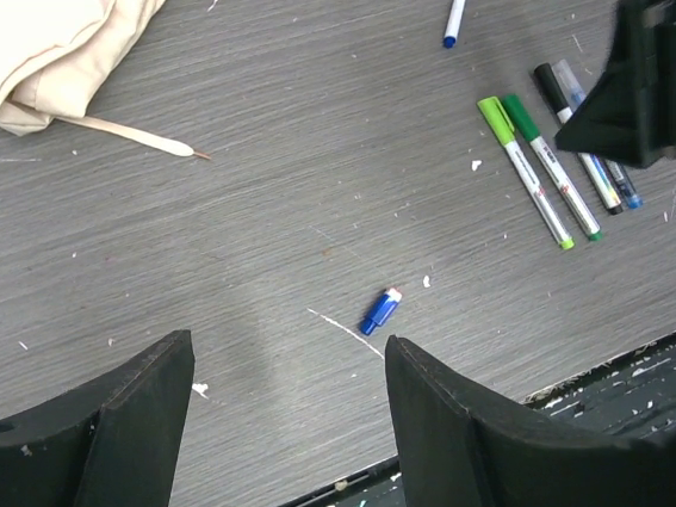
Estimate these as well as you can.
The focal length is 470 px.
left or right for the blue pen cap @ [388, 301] Right.
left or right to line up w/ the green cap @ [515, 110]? Right.
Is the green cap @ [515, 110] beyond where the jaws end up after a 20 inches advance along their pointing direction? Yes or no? No.
